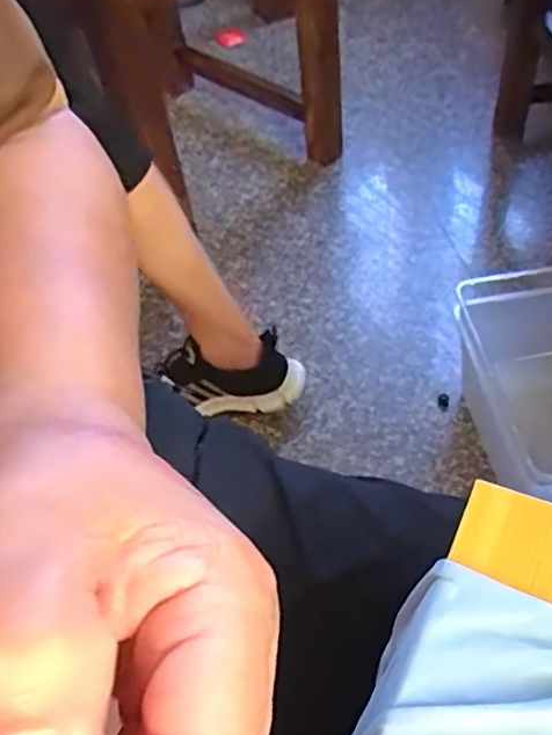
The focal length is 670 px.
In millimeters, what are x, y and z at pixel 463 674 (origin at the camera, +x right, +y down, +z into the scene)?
(59, 97, 189)

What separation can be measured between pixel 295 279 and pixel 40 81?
87.1 centimetres

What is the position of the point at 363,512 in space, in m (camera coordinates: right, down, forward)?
(0.044, 0.072, 0.315)

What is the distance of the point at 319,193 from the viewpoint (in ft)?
4.359

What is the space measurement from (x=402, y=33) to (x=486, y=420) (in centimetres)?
124.5

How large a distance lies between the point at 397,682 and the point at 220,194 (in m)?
1.217

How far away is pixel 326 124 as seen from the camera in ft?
4.424

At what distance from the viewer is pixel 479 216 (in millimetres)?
1220

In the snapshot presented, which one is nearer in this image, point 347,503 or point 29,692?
point 29,692

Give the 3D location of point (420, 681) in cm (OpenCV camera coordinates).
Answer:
(4.5, 10.0, 19.2)

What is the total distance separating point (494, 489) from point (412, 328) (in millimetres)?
848

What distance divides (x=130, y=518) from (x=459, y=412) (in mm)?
851

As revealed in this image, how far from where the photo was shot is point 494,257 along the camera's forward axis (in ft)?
3.806

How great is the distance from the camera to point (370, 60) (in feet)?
5.687

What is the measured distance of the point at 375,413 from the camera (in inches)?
36.97

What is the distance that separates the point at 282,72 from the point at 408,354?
912 millimetres

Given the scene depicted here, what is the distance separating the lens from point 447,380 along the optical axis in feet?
3.257

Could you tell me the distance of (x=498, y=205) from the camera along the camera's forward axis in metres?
1.226

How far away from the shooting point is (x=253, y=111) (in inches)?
59.05
